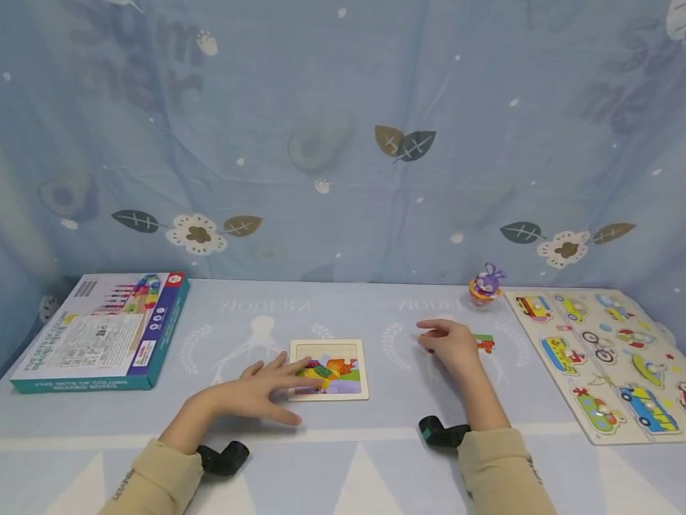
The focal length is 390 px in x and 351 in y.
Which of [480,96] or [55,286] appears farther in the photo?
[55,286]

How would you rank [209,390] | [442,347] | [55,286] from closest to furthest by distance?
[209,390] → [442,347] → [55,286]

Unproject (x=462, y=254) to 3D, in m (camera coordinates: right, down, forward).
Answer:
(0.209, -0.006, 0.678)

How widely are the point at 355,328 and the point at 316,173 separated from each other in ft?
0.906

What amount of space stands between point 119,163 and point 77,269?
10.77 inches

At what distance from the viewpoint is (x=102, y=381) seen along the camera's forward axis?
1.625ft

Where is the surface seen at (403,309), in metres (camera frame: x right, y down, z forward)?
(0.105, 0.100, 0.663)

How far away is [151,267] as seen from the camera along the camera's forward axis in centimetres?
67.7

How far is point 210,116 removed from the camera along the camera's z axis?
0.503 m

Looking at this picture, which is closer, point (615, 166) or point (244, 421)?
point (244, 421)

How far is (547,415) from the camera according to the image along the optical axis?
51.4 centimetres

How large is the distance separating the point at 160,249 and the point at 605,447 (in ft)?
2.351

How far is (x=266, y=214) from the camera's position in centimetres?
61.6

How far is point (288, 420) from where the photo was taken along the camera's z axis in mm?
440

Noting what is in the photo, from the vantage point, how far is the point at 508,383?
552 millimetres

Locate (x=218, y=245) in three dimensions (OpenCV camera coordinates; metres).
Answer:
(-0.211, -0.022, 0.649)

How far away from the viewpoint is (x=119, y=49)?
0.448m

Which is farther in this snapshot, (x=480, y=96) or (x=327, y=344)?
(x=327, y=344)

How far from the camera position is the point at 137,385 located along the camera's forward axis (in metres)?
0.494

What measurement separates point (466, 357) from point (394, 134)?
340mm

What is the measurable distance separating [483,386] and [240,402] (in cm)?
28.4

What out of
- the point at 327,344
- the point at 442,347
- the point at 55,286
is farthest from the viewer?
the point at 55,286

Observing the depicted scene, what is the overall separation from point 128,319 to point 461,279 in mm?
560
